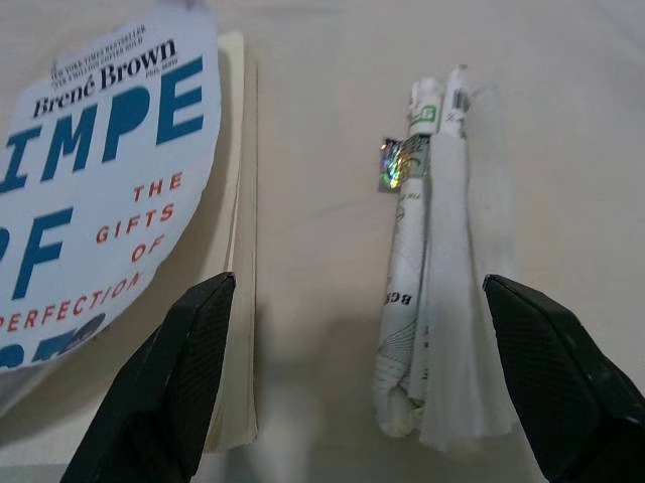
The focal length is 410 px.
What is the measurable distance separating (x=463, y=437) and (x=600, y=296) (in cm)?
6.5

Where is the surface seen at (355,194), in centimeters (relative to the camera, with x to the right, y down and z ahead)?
(1.3, -1.8, 16.9)

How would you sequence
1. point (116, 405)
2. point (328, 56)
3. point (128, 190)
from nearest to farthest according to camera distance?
point (116, 405)
point (128, 190)
point (328, 56)

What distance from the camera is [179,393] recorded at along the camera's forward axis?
7.0 centimetres

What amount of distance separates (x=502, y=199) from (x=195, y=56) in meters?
0.148

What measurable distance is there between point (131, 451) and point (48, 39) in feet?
0.986

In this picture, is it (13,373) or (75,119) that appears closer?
(13,373)

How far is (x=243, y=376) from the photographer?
5.43 inches

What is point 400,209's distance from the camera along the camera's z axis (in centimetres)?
15.7

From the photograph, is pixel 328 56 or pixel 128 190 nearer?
pixel 128 190

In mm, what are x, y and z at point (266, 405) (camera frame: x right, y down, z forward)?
(-20, 57, 140)

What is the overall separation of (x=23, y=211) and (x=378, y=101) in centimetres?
17.5

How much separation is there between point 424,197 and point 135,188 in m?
0.118

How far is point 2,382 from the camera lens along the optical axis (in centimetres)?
14.8

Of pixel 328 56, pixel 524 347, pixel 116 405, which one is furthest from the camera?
pixel 328 56

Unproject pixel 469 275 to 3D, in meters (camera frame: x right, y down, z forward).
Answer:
(0.050, 0.013, 0.141)

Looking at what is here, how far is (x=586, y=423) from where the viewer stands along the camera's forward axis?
2.58 inches

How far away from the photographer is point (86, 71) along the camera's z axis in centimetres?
22.0

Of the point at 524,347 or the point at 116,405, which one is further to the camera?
the point at 524,347

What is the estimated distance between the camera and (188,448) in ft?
0.234

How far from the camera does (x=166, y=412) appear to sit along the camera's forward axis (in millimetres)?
64

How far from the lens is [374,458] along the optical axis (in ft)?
0.423

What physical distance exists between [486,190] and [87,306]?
156 millimetres
